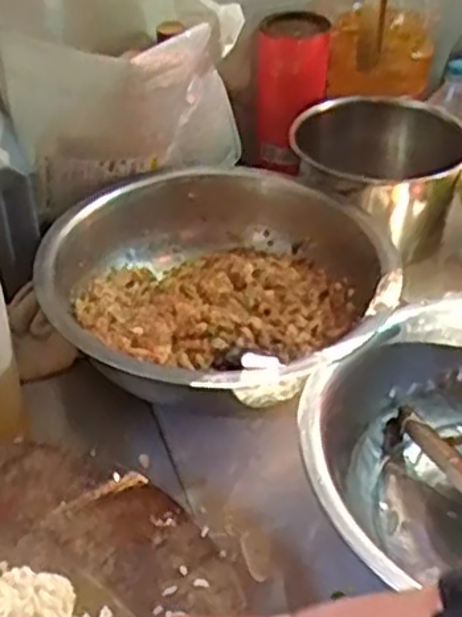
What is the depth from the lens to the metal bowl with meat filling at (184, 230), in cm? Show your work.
Edge pixels: (34, 289), (402, 289)
True size across the line of sight ~ 37.2 cm
Apparent size = 402 - 34 = 368 px
Focal length ~ 810 px
Depth = focal length * true size / apparent size = 810 * 37.2 / 368 = 81.9 cm
